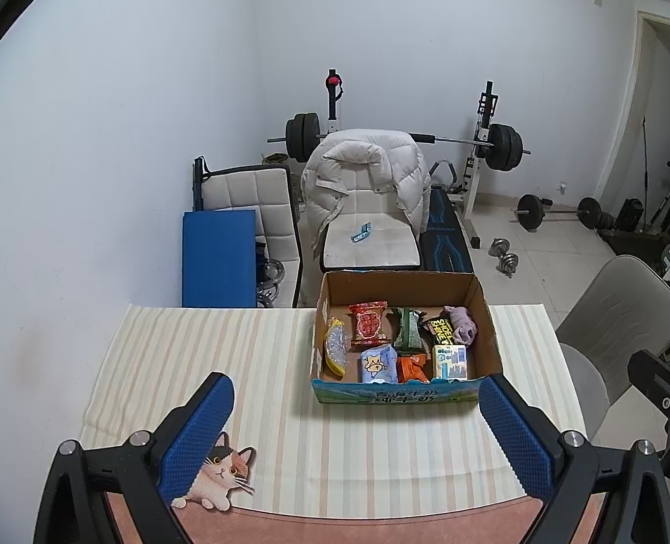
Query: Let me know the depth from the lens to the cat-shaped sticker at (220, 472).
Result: 17 in
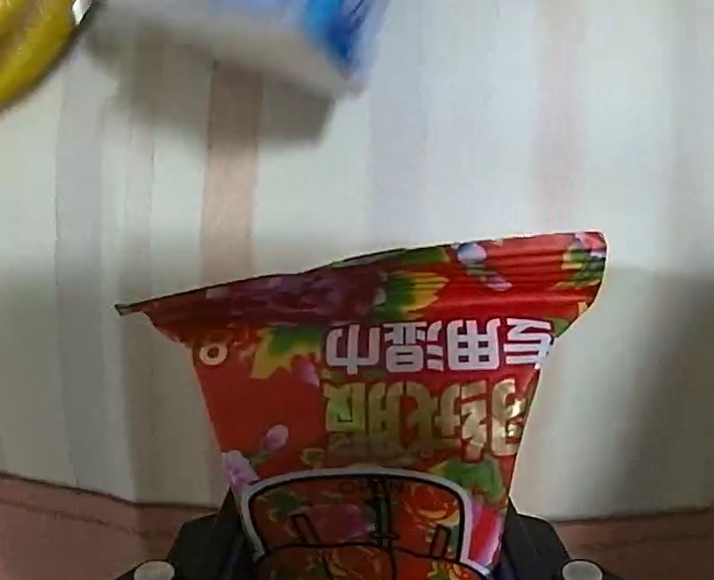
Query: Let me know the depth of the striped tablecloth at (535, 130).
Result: 5 in
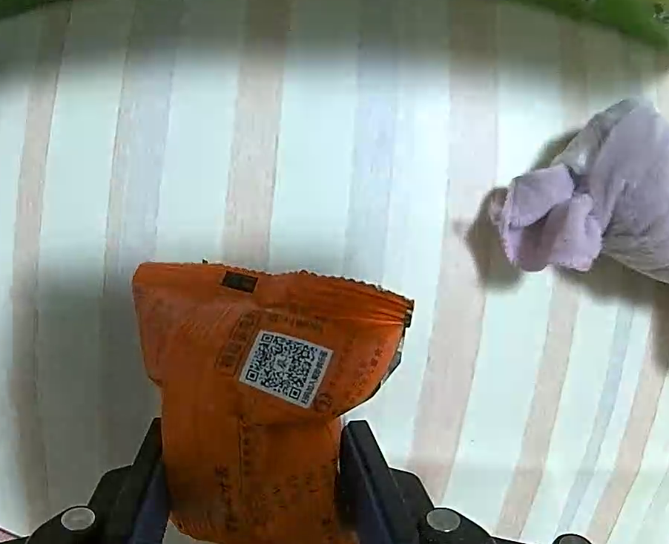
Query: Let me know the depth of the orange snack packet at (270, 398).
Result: 3 in
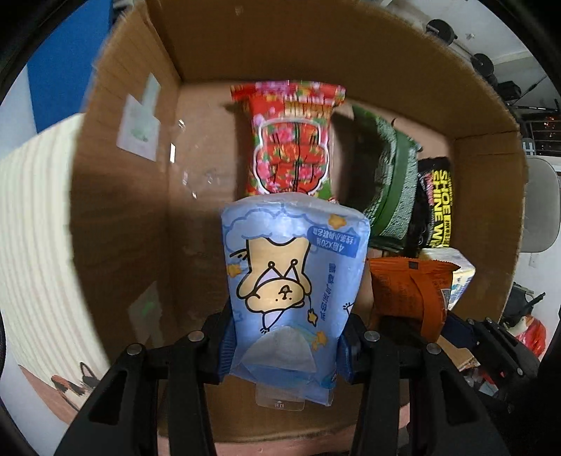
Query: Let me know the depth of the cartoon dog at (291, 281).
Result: 3 in
